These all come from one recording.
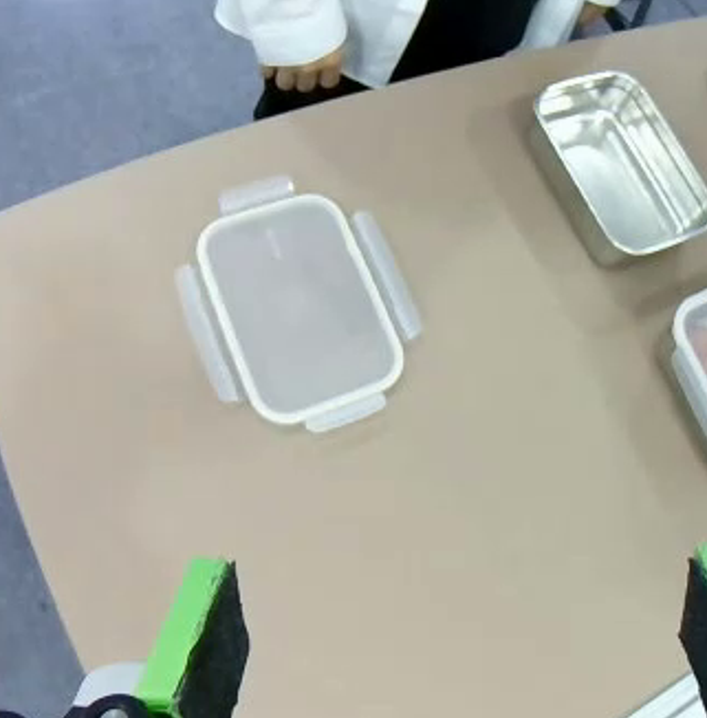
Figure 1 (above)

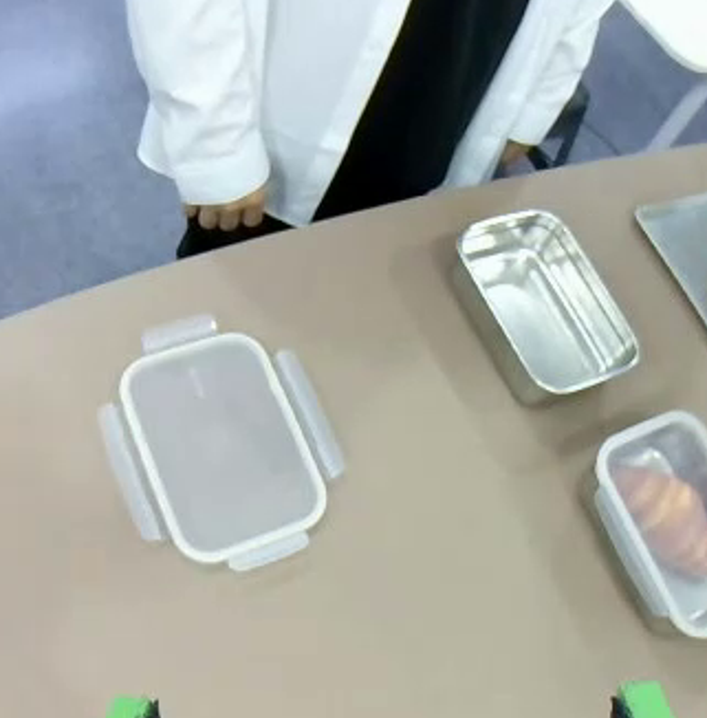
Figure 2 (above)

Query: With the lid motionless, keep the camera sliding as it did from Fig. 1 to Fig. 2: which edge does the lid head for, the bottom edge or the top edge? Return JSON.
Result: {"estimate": "the bottom edge"}
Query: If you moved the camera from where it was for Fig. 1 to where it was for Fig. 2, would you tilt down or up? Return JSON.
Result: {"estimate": "up"}
